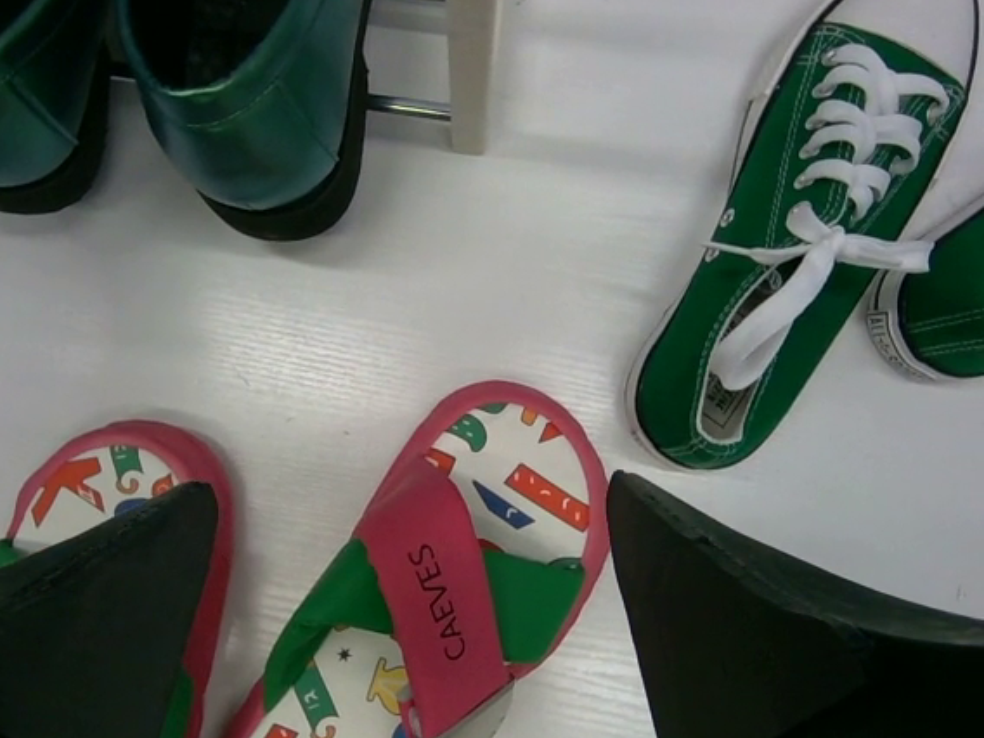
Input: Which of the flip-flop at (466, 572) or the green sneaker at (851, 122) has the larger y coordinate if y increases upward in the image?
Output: the green sneaker
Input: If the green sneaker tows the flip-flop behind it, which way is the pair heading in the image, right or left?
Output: right
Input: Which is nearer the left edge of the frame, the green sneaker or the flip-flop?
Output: the flip-flop
